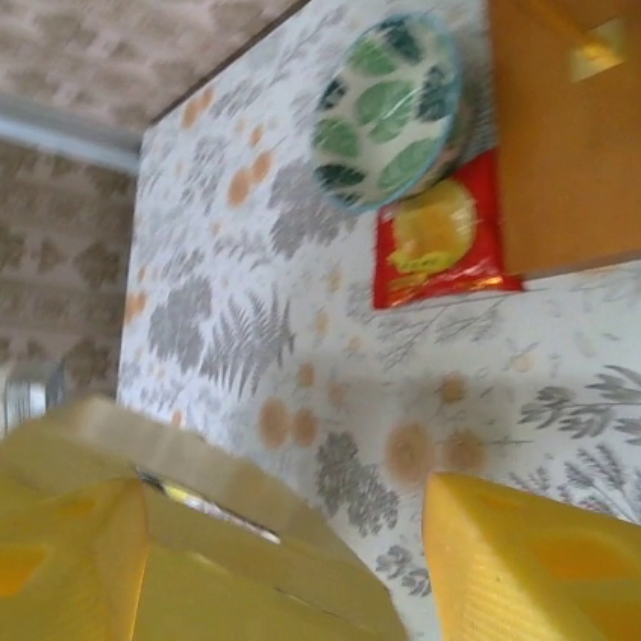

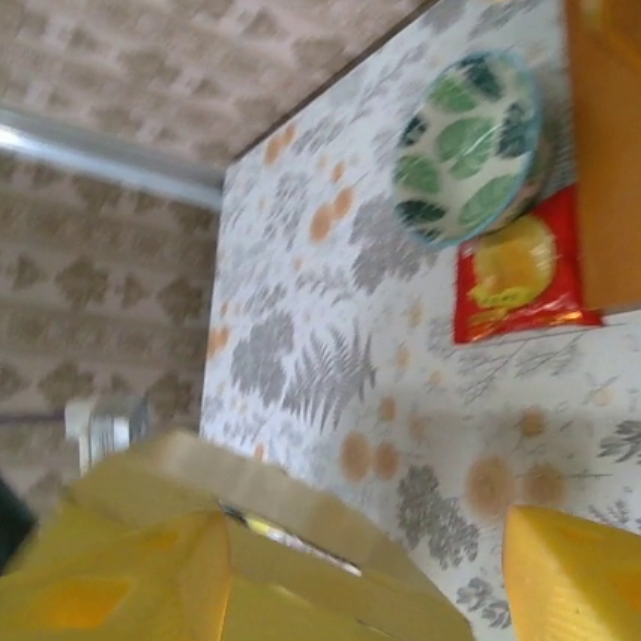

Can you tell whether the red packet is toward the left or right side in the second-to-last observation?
Right
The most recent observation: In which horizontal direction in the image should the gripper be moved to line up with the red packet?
Right
